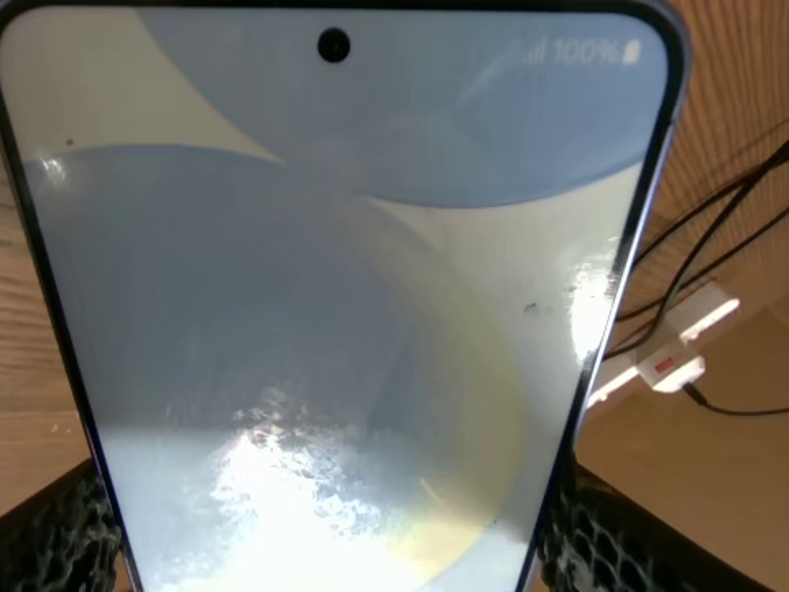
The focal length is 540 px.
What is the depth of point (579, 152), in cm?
6.0
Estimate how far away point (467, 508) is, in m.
0.088
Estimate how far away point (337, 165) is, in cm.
6.2
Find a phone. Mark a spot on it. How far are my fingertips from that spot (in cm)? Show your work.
Where the fingertips would meet: pixel (334, 485), depth ~ 9.5 cm
Phone: pixel (332, 181), depth ~ 6.3 cm
Forward = object depth - fingertip depth = 6.3 - 9.5 = -3.2 cm
Right of the fingertips ~ 0.0 cm
Down from the fingertips ~ -4.7 cm
Total distance = sqrt(forward**2 + right**2 + down**2) = sqrt((-3.2)**2 + 0.0**2 + (-4.7)**2) = 5.7 cm
